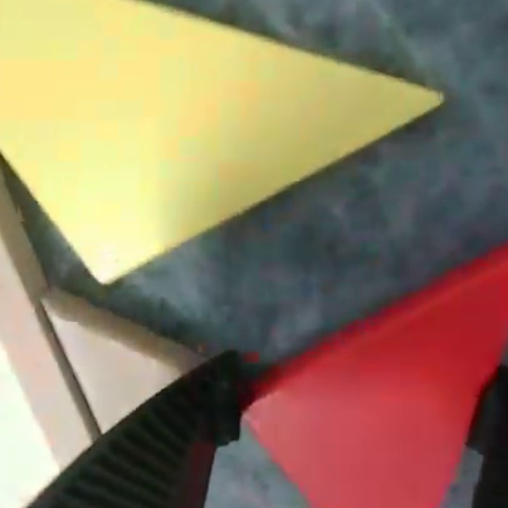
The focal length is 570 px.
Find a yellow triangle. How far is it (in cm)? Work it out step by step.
Pixel: (146, 118)
Edge pixels: (90, 267), (169, 10)
Size in pixels = sqrt((169 - 90)^2 + (267 - 10)^2) = 269 px
Actual size ≈ 4.5 cm
Distance = focal length * actual size / size in pixels = 570 * 4.5 / 269 = 9.5 cm
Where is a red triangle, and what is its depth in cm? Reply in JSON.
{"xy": [364, 419], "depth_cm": 11.3}
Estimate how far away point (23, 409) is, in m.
0.122
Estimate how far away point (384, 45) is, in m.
0.093
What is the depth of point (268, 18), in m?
0.092
